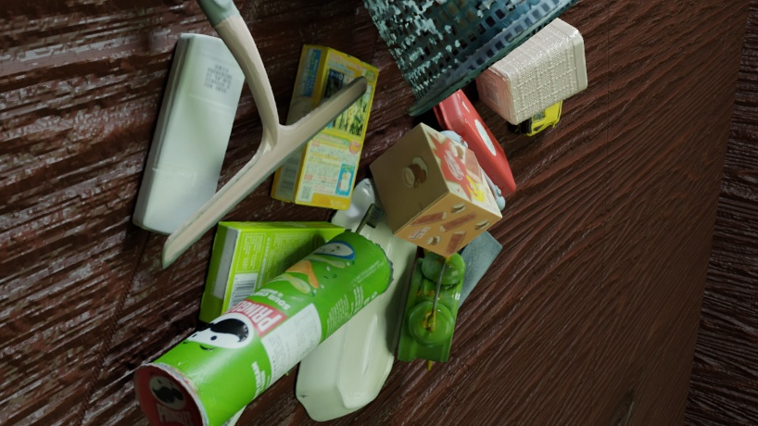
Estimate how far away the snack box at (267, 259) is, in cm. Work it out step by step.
Edge pixels: (200, 322), (340, 226)
Actual size across the line of sight ≈ 15.1 cm
Size in pixels = √((340 - 200)² + (322 - 226)²) = 170 px
Focal length ≈ 850 px
Depth = focal length · actual size / size in pixels = 850 · 15.1 / 170 = 75.5 cm
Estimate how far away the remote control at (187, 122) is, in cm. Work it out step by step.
Edge pixels: (216, 36), (167, 234)
Actual size across the line of sight ≈ 15.2 cm
Size in pixels = √((216 - 167)² + (234 - 36)²) = 204 px
Depth = focal length · actual size / size in pixels = 850 · 15.2 / 204 = 63.3 cm
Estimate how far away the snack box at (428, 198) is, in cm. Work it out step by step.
Edge pixels: (395, 142), (469, 242)
Actual size across the line of sight ≈ 12.8 cm
Size in pixels = √((469 - 395)² + (242 - 142)²) = 124 px
Depth = focal length · actual size / size in pixels = 850 · 12.8 / 124 = 87.7 cm
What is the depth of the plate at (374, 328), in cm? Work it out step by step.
Edge pixels: (370, 179), (314, 420)
Actual size across the line of sight ≈ 26.2 cm
Size in pixels = √((370 - 314)² + (420 - 179)²) = 247 px
Depth = focal length · actual size / size in pixels = 850 · 26.2 / 247 = 90.2 cm
